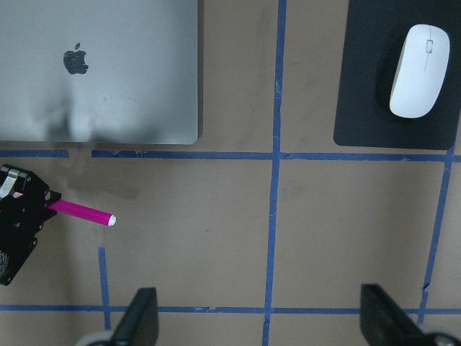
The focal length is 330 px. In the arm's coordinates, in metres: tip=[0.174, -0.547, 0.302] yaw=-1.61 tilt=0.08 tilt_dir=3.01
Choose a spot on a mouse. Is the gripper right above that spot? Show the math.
Mouse: at (423, 60)
Where the gripper would land: (242, 177)
Error right in the picture ≈ 0.221 m
Error up in the picture ≈ 0.147 m
Picture right, in the arm's axes = (cos(yaw), sin(yaw)) = (cos(-1.61), sin(-1.61)) = (-0.039, -0.999)
Picture up, in the arm's axes = (-sin(yaw), cos(yaw)) = (0.999, -0.039)
Move = error right * picture right + error up * picture up = 0.221 * (-0.039, -0.999) + 0.147 * (0.999, -0.039) = (0.138, -0.227) m
New position = tip + move = (0.174, -0.547) + (0.138, -0.227) = (0.312, -0.774) m
Length of the move = sqrt(0.138^2 + (-0.227)^2) = 0.266 m
Lined up (within 0.02 m)? 0.266 >= 0.02, so no
